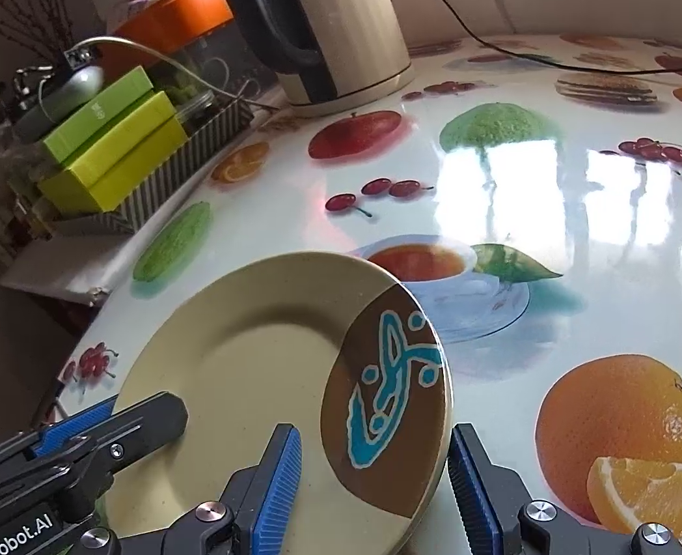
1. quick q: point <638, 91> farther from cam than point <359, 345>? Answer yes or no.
yes
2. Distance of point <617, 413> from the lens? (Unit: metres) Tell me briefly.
Looks like 0.108 m.
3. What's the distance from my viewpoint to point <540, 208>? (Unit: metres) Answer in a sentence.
It's roughly 0.190 m from the lens.
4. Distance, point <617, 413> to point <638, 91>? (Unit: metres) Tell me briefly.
Best guess: 0.300 m.
